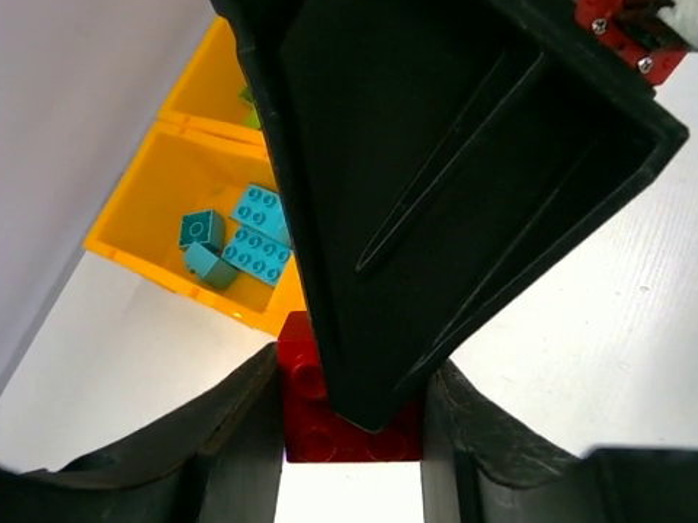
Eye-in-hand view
### depth from camera for point [537, 366]
Round it.
Point [537, 366] lies at roughly 0.36 m from the camera.

### I'd like to know the distance between point [370, 292] and point [476, 517]. Round it.
Taking depth into account, point [370, 292] and point [476, 517] are 0.05 m apart.

### What distance separates point [537, 366] from point [506, 475]? Round it.
The distance of point [537, 366] from point [506, 475] is about 0.32 m.

### Please report the distance between the lens and point [476, 517]. Round it.
The distance between the lens and point [476, 517] is 0.06 m.

### Say which is more distant from the camera: point [124, 362] or point [506, 475].
Between point [124, 362] and point [506, 475], the greater distance from the camera belongs to point [124, 362].

### Any idea how far point [239, 279] is from point [124, 362]? Round it.
The vector from point [239, 279] to point [124, 362] has a length of 0.13 m.

